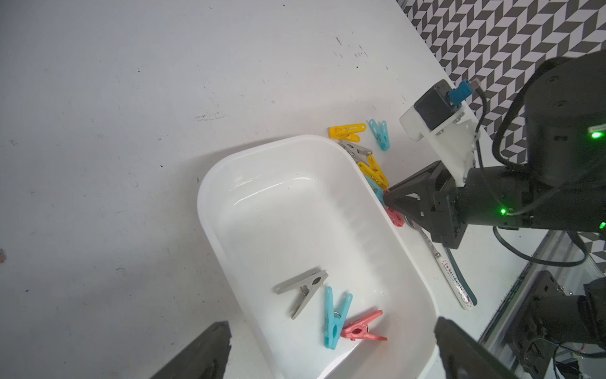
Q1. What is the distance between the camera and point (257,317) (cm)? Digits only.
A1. 21.5

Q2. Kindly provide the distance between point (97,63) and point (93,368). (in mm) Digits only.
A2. 294

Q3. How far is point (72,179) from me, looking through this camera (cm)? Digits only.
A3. 22.0

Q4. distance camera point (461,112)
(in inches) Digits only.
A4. 7.9

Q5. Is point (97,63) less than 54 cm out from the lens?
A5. Yes.

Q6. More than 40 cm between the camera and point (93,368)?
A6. No.

